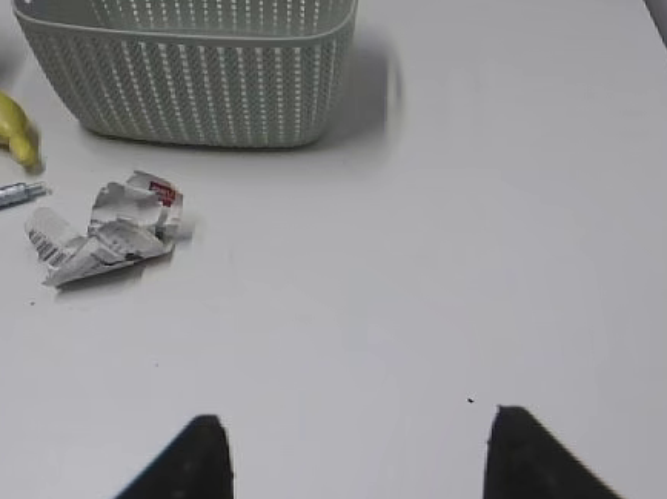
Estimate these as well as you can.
What is the separation between the fingertips and the basket @ x=191, y=59?
A) 1.257 m
B) 0.377 m
C) 0.688 m
Answer:
B
